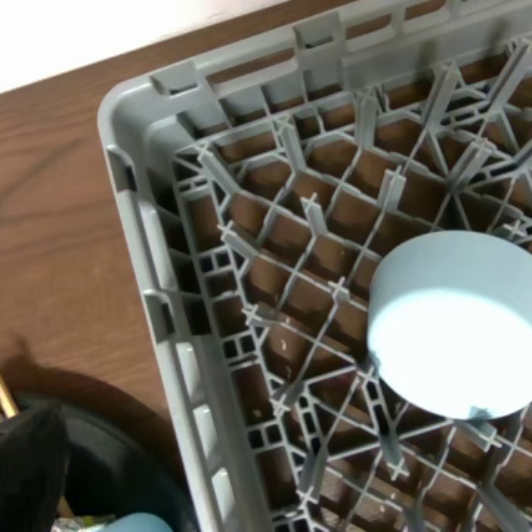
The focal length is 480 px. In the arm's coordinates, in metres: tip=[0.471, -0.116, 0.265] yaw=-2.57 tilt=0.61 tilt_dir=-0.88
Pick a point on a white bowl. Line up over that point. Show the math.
White bowl: at (467, 312)
Spot straight below the gripper: (341, 375)
Offset right in the image ≈ 0.068 m
Offset up in the image ≈ 0.037 m
Image right, in the arm's axes = (cos(yaw), sin(yaw)) = (cos(-2.57), sin(-2.57)) = (-0.841, -0.541)
Image up, in the arm's axes = (-sin(yaw), cos(yaw)) = (0.541, -0.841)
Move = offset right × image right + offset up × image up = 0.068 × (-0.841, -0.541) + 0.037 × (0.541, -0.841) = (-0.037, -0.068) m
Target = tip + move = (0.471, -0.116) + (-0.037, -0.068) = (0.434, -0.184) m
Length of the move = √((-0.037)² + (-0.068)²) = 0.077 m
Lined up to begin with (within 0.02 m)? 0.077 ≥ 0.02, so no
